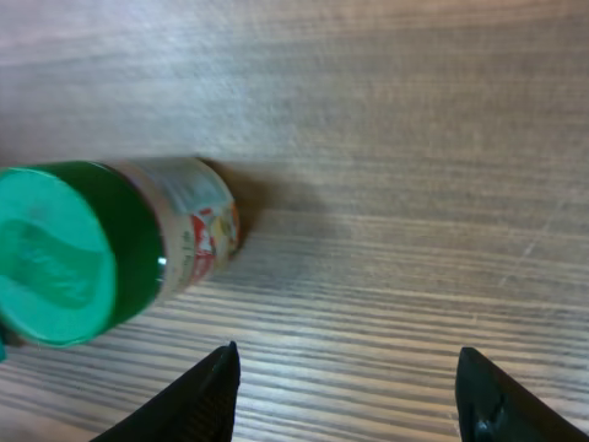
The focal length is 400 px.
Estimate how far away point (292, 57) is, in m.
0.185
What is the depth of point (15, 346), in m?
0.278
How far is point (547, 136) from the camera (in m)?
0.163
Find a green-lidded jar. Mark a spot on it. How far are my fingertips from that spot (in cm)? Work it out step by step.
Where the fingertips would meet: pixel (346, 366), depth ≈ 9.5 cm
Green-lidded jar: pixel (96, 238), depth ≈ 12.7 cm
Forward = object depth − fingertip depth = 12.7 − 9.5 = 3.2 cm
Right of the fingertips ≈ -8.1 cm
Down from the fingertips ≈ -2.9 cm
Distance = √(forward² + right² + down²) = √(3.2² + (-8.1)² + (-2.9)²) = 9.2 cm
